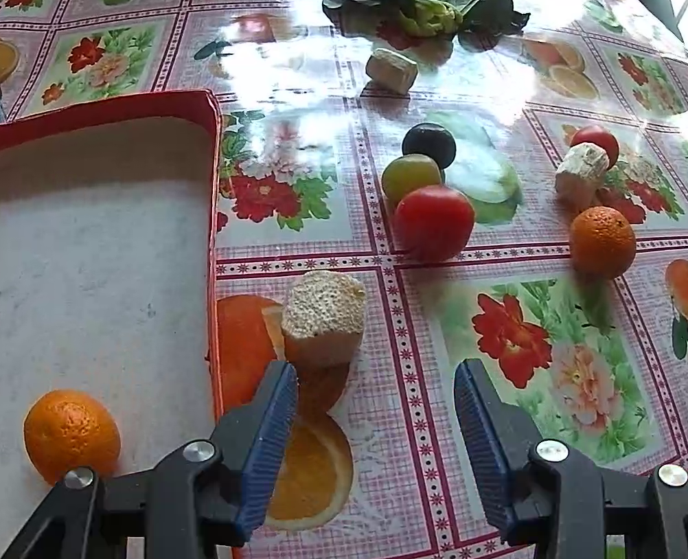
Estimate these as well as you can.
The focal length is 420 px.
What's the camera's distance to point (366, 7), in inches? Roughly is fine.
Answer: around 12 inches
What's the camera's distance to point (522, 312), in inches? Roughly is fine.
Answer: around 7 inches
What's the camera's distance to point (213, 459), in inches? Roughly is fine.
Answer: around 3 inches
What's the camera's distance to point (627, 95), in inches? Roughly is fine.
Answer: around 12 inches
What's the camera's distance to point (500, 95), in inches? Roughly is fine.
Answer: around 10 inches
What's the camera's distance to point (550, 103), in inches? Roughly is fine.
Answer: around 10 inches
